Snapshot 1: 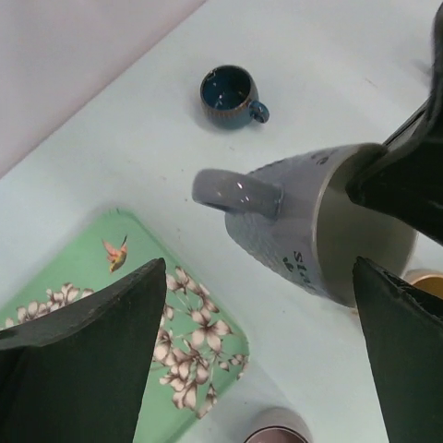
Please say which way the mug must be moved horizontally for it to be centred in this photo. left
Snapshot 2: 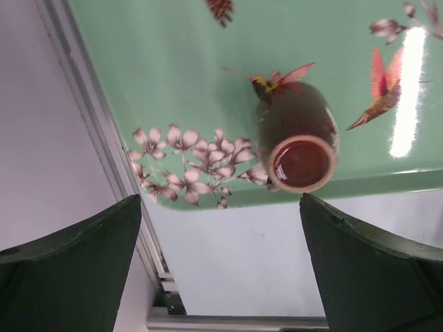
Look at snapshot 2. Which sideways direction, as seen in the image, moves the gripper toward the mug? right
